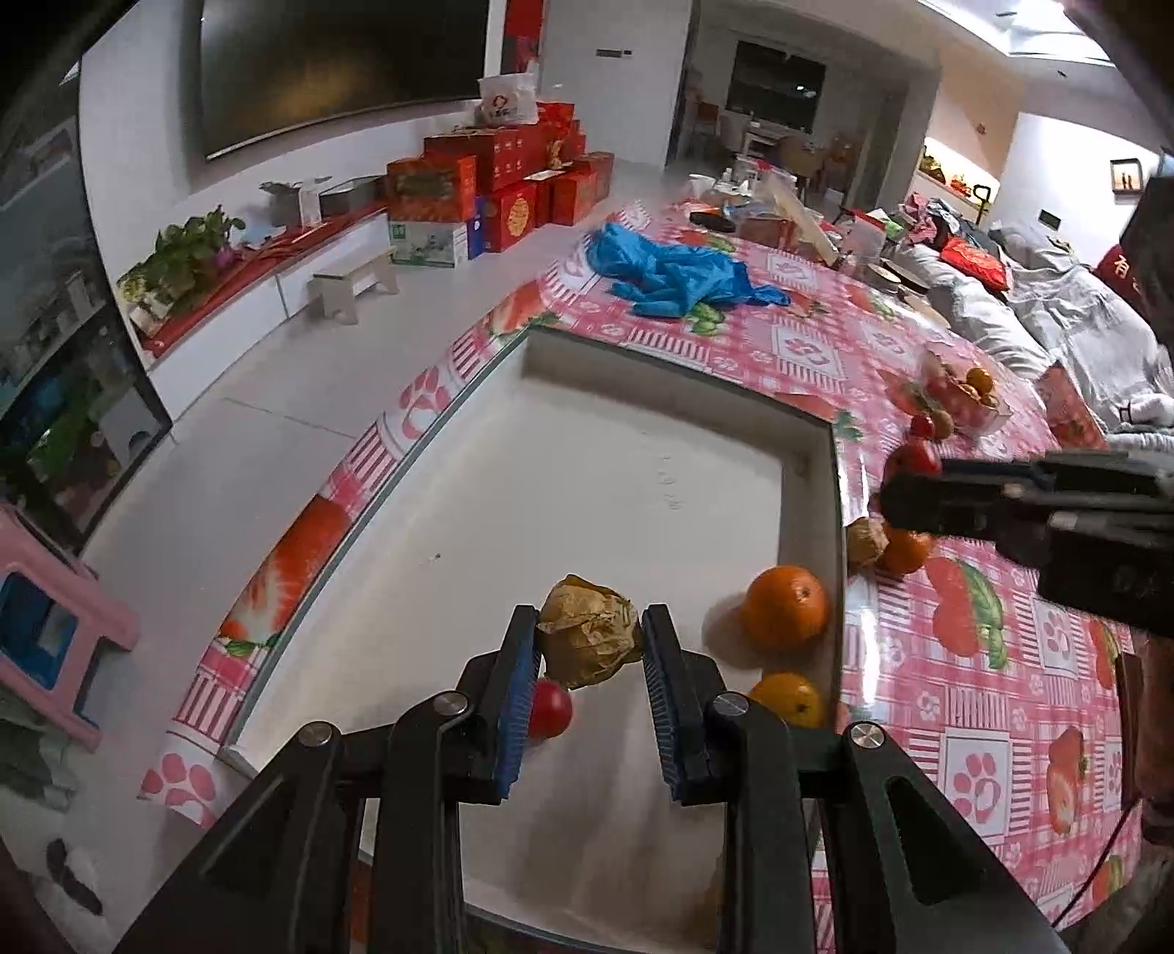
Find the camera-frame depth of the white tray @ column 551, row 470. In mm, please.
about 247 mm
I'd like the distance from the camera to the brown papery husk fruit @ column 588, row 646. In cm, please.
about 10.2 cm
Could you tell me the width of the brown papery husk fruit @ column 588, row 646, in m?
about 0.026 m
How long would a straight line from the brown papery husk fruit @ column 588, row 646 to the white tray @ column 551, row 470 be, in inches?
about 6.1 in
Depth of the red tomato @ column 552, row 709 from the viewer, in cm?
about 15.1 cm
